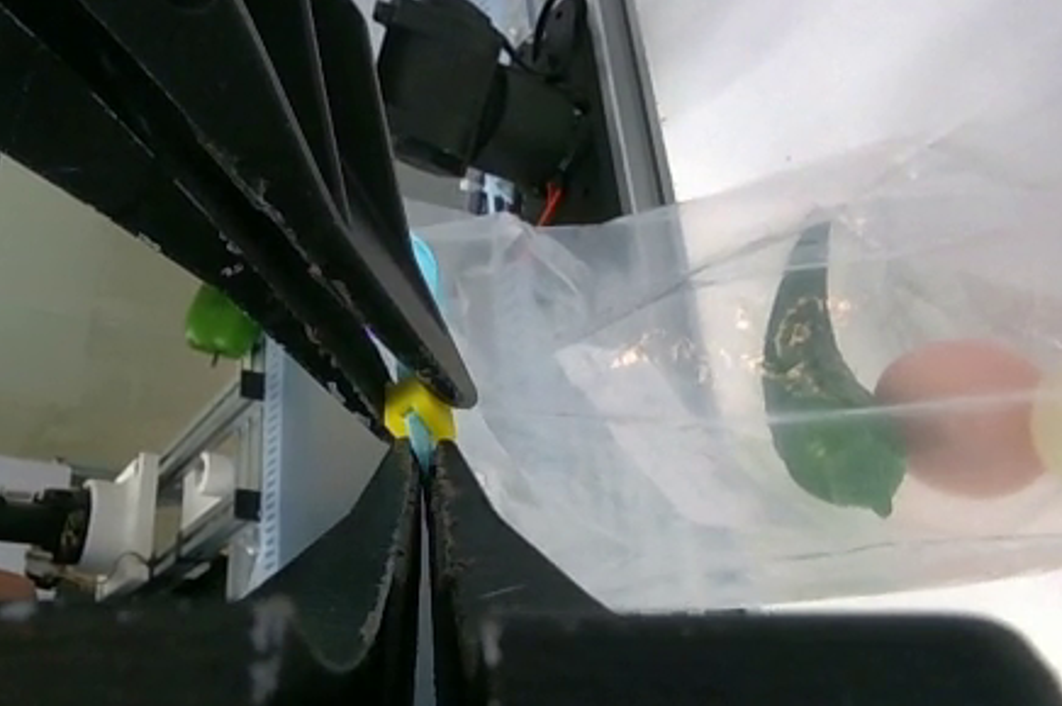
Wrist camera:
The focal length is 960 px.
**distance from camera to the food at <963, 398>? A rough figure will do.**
Looks like 34 centimeters.

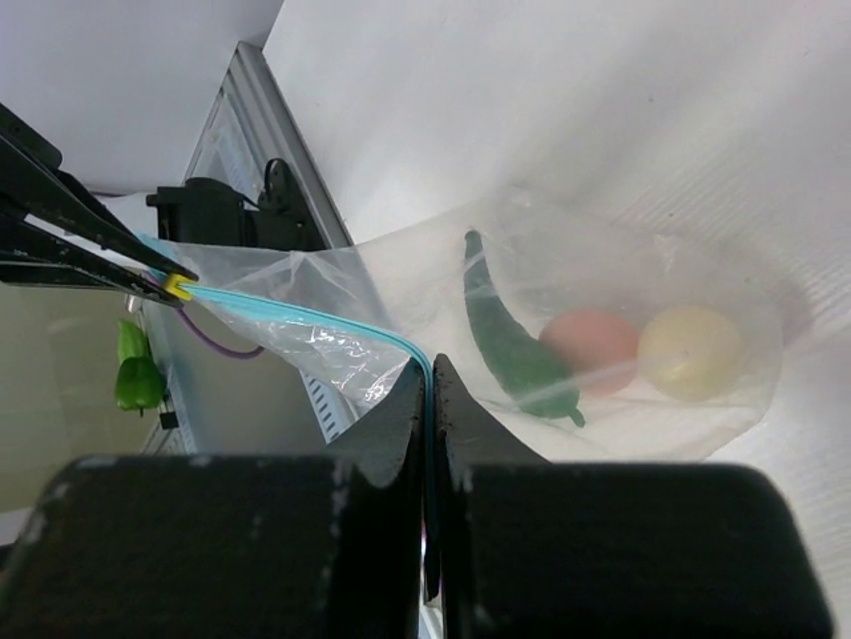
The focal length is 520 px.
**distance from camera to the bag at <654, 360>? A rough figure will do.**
Looks like 30 centimeters.

